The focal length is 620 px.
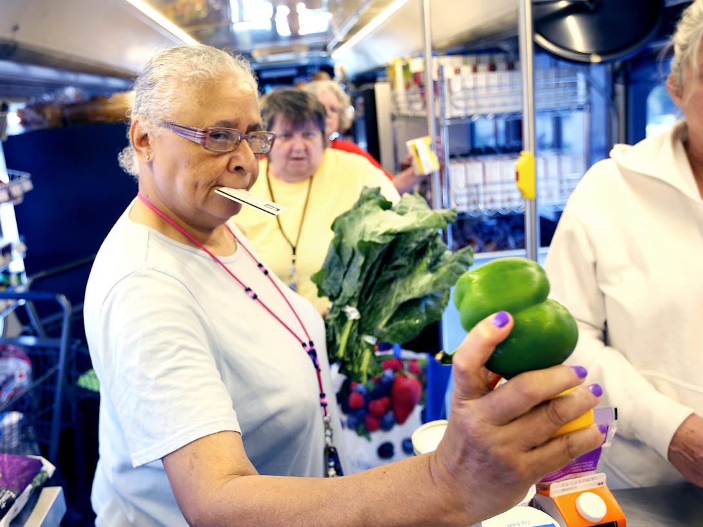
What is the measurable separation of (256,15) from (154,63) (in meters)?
3.01

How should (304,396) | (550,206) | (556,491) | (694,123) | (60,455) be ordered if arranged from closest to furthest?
1. (556,491)
2. (304,396)
3. (694,123)
4. (60,455)
5. (550,206)

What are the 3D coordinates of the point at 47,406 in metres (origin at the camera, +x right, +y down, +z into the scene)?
(-1.59, 0.75, 3.19)

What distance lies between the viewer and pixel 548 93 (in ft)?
11.9

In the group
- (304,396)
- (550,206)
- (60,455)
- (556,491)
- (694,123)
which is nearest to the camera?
(556,491)

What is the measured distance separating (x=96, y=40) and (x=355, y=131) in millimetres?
3791

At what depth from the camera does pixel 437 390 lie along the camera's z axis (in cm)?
255

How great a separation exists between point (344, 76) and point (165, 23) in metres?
3.22

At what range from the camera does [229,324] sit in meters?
1.28

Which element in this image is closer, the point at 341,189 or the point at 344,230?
the point at 344,230

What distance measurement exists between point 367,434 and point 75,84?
340 centimetres

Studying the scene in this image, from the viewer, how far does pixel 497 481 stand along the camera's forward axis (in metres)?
0.74

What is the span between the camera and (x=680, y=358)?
5.16ft

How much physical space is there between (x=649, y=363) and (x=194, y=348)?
1.18m

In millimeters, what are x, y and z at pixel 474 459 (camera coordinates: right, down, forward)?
(143, 229, 732)

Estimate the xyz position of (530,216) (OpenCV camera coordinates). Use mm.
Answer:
(569, -150, 1986)

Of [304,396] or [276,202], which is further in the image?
[276,202]

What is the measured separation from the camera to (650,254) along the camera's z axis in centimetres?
160

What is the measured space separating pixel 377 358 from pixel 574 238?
73cm

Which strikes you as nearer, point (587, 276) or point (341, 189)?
point (587, 276)

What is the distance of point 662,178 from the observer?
5.25 feet

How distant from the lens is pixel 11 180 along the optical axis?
3690 mm

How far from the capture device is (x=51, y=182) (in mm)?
3931
